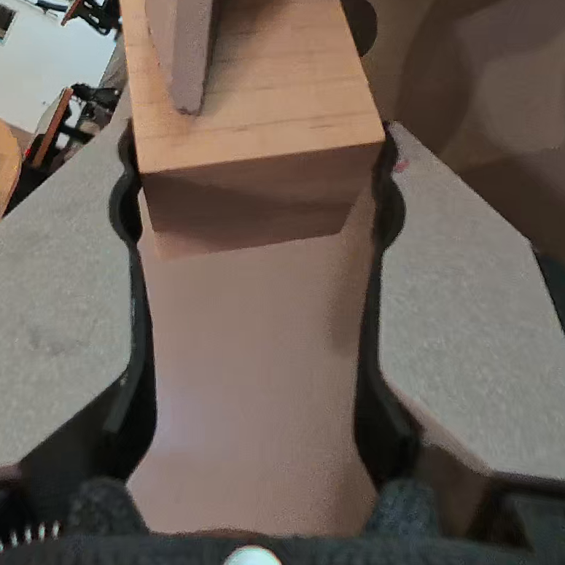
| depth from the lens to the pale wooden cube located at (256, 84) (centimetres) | 11.8 |
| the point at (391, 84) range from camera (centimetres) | 22.0 |
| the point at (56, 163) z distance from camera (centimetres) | 220.6 |
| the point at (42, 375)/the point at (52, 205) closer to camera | point at (42, 375) |
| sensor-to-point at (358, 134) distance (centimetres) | 11.8 |
